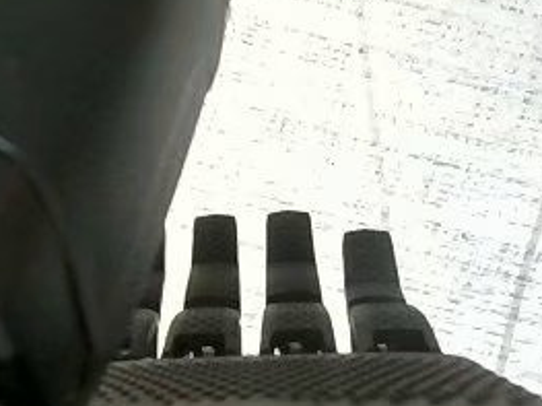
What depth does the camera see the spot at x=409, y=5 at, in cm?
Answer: 58.1 centimetres
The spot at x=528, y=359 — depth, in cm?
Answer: 64.1 centimetres
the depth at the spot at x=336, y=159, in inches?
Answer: 24.1 inches
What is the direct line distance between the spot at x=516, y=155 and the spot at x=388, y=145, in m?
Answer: 0.114 metres
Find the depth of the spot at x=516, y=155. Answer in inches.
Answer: 23.7 inches
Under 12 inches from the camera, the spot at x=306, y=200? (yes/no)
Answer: no
